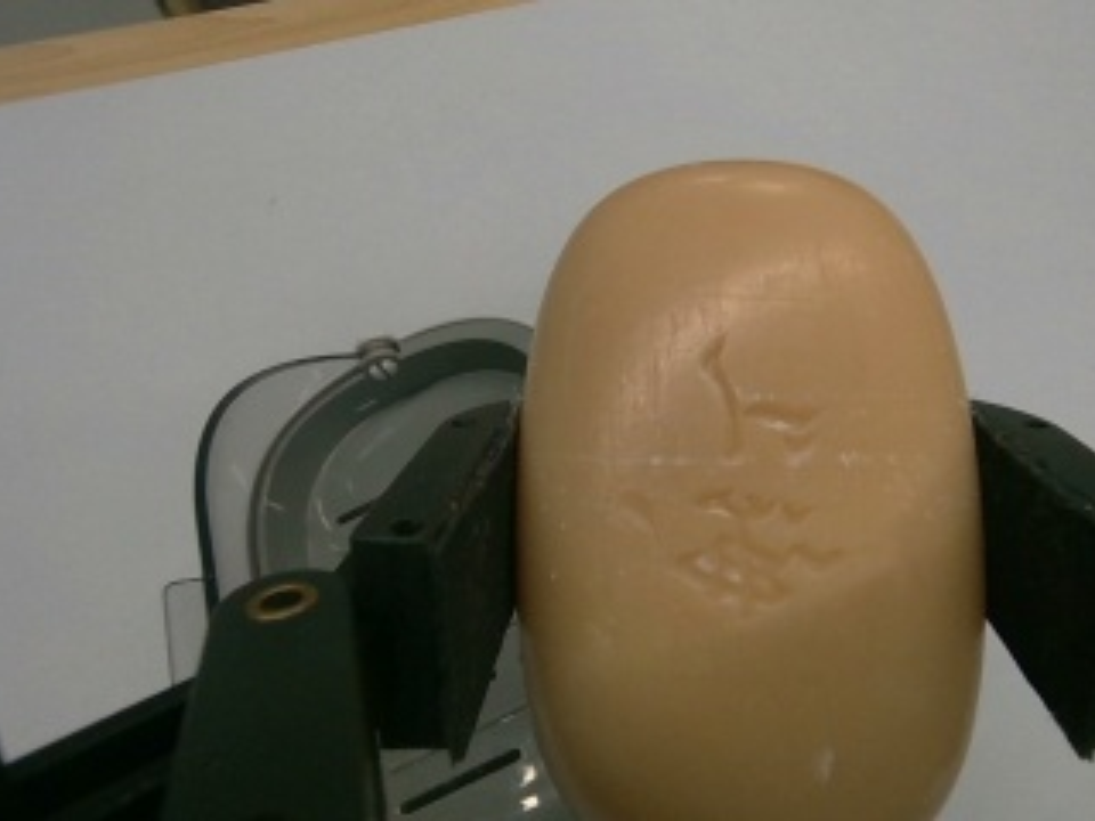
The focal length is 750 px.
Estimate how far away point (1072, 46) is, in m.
0.34
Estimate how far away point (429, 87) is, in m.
0.30
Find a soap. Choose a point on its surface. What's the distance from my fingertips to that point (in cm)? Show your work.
Where the fingertips would meet: pixel (724, 460), depth ≈ 11.4 cm
Soap: pixel (754, 525), depth ≈ 7.2 cm
Ahead = object depth − fingertip depth = 7.2 − 11.4 = -4.2 cm
Right of the fingertips ≈ -0.1 cm
Down from the fingertips ≈ 0.4 cm
Total distance = √(ahead² + right² + down²) = √((-4.2)² + (-0.1)² + 0.4²) = 4.2 cm
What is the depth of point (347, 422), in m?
0.17
